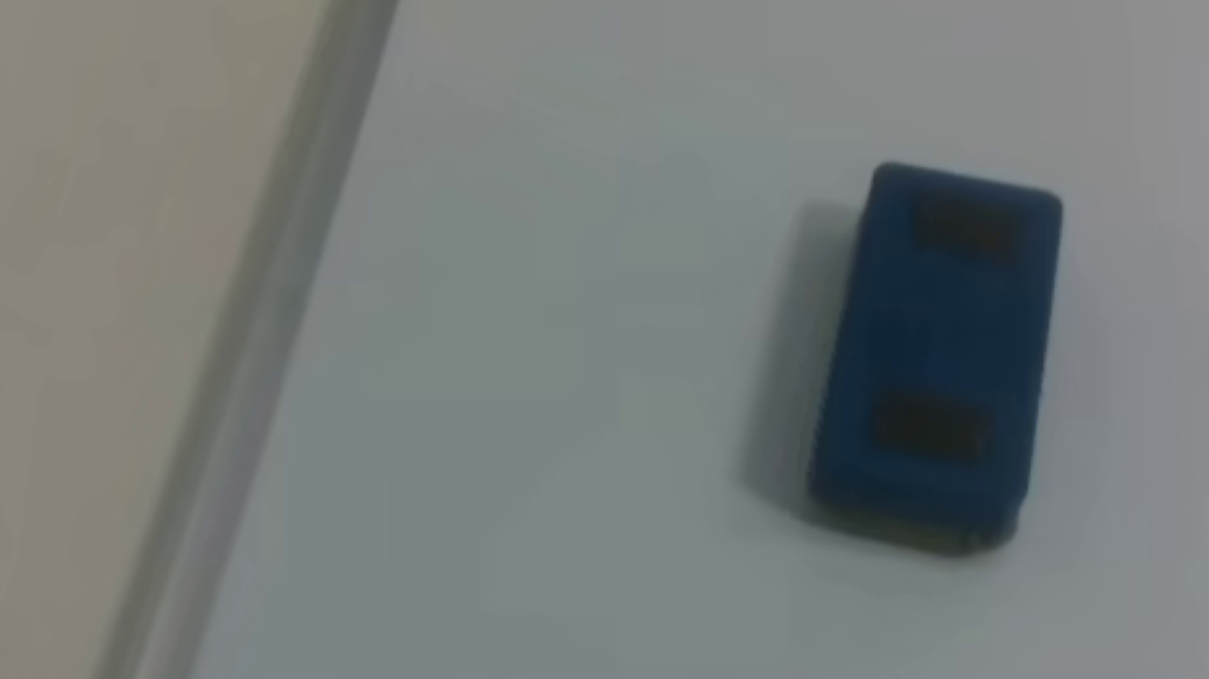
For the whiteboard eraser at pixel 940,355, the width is 5.3 centimetres.
